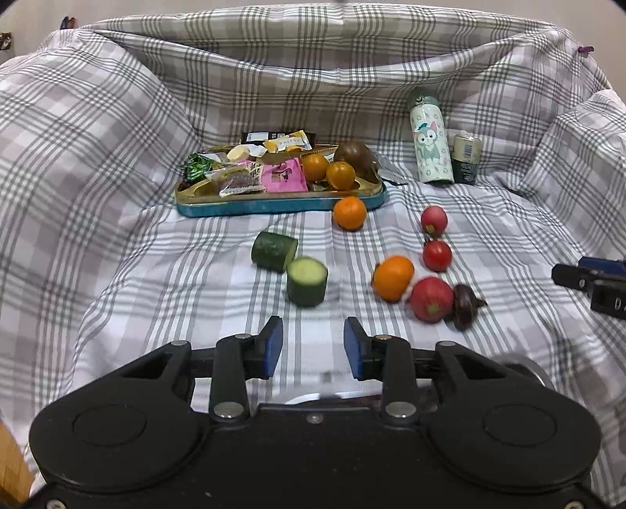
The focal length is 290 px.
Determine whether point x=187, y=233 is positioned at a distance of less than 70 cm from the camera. yes
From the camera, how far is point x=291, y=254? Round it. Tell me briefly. Looks like 30 cm.
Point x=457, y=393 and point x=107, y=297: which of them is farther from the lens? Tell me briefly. Farther: point x=107, y=297
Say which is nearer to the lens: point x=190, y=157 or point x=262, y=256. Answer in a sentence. It looks like point x=262, y=256 is nearer.
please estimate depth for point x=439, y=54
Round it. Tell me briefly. Close to 42 cm.
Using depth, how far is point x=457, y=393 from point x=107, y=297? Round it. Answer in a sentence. They're about 32 cm apart.
